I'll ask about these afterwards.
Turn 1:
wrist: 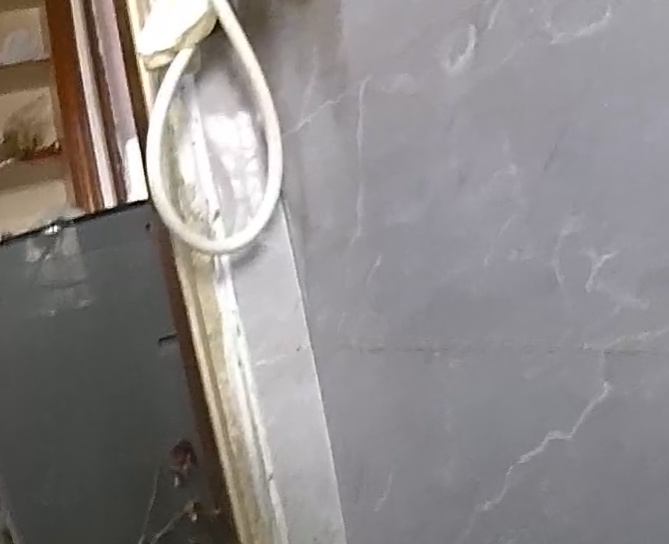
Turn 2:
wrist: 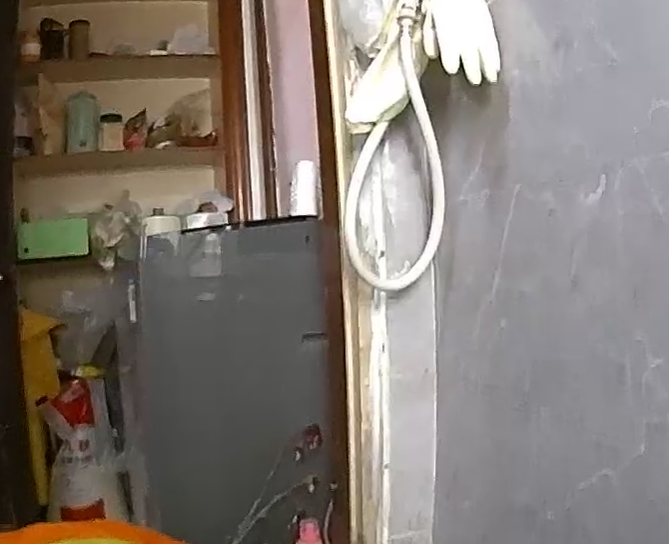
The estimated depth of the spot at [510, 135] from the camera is 86.4cm.
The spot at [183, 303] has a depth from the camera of 131.3cm.
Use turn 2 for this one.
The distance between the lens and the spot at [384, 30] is 94.9cm.
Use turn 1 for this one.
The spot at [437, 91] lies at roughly 55.9cm from the camera.
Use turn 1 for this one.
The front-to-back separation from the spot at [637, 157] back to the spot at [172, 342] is 77.2cm.
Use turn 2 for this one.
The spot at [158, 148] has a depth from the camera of 220.8cm.
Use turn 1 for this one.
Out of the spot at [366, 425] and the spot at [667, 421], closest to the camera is the spot at [667, 421].
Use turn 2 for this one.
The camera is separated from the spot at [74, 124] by 209.5cm.
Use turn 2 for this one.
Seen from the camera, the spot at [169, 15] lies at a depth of 230.7cm.
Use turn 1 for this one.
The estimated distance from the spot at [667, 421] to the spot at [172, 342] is 95.5cm.
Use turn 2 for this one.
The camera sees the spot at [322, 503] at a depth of 130.7cm.
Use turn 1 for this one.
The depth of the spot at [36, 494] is 98.4cm.
